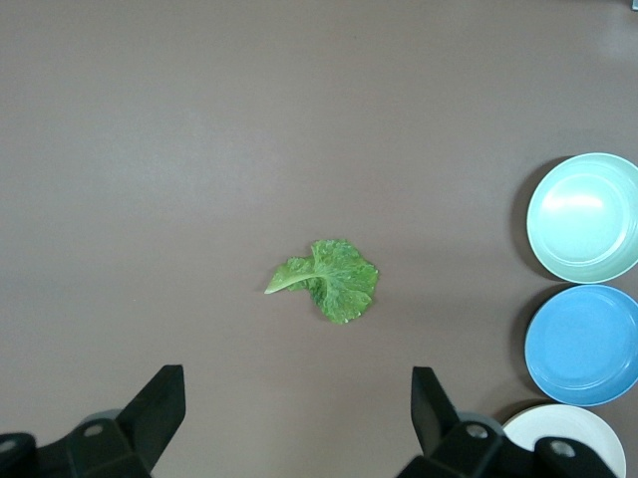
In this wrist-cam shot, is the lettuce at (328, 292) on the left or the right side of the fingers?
Right.

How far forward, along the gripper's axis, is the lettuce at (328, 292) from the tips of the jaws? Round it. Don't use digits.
Forty-three centimetres.

